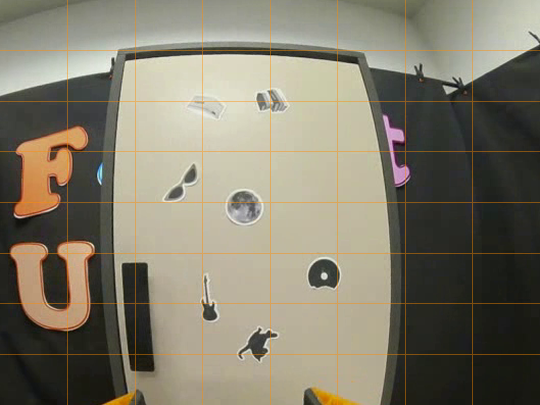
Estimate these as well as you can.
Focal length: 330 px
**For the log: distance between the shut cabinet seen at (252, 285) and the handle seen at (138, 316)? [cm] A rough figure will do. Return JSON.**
{"value_cm": 15}

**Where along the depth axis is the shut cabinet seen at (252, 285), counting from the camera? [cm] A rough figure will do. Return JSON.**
{"value_cm": 39}

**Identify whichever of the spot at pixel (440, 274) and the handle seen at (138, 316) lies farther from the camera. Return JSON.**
{"value": "spot at pixel (440, 274)"}

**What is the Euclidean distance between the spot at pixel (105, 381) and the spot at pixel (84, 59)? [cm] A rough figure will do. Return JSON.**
{"value_cm": 137}

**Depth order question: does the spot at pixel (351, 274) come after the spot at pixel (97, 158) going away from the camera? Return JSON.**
{"value": false}

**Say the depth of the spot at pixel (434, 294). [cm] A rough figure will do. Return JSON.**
{"value_cm": 105}

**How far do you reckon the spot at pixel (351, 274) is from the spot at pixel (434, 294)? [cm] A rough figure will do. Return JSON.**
{"value_cm": 85}

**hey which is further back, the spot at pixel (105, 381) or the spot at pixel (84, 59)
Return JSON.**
{"value": "spot at pixel (84, 59)"}

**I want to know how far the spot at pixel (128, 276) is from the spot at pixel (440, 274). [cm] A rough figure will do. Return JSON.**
{"value_cm": 108}

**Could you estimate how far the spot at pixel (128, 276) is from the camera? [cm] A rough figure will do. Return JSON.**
{"value_cm": 36}

